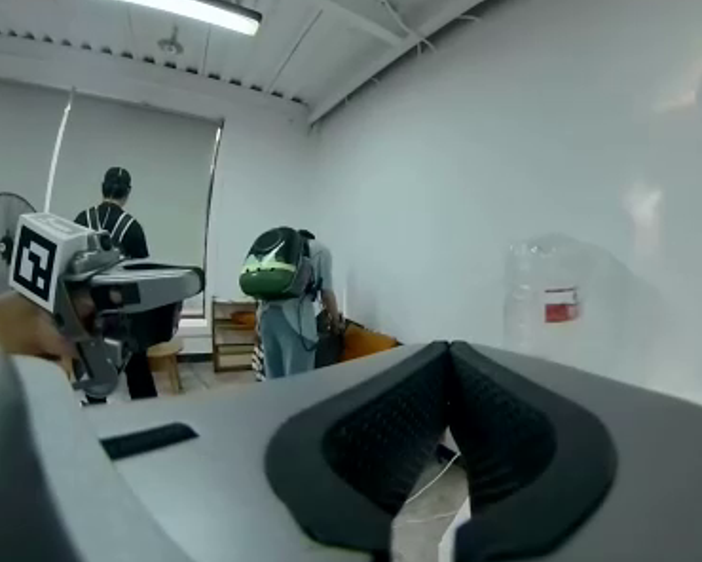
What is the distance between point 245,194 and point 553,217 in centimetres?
258.9

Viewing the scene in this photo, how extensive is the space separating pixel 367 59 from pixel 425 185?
1.262 m

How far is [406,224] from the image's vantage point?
1.623 meters

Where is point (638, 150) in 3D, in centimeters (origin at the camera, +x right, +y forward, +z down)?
(88.2, 53.1, -37.6)

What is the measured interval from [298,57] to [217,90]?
931 millimetres

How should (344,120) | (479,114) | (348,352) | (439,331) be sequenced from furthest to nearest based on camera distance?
(344,120), (348,352), (439,331), (479,114)

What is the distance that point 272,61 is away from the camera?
2.019 m

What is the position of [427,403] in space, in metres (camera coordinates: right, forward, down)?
(0.021, 0.085, 0.038)

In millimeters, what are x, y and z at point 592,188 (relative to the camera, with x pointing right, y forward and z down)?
(801, 697, -283)

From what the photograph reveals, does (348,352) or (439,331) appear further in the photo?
(348,352)

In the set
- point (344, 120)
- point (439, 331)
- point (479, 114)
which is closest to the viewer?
point (479, 114)

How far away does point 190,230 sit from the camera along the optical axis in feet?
8.666

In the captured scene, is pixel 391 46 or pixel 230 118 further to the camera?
pixel 230 118

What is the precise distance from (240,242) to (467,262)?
217.4cm

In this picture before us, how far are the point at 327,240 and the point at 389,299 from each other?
0.984 meters

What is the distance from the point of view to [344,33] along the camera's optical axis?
1.584 meters

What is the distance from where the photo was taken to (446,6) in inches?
40.48

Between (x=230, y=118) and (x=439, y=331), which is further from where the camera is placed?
(x=230, y=118)

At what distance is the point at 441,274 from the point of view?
4.599 feet

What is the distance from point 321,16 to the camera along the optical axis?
1.452 meters

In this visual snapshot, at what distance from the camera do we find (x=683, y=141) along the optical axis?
394 mm

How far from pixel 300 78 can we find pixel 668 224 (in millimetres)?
2789

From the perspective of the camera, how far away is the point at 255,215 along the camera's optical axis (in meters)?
2.755
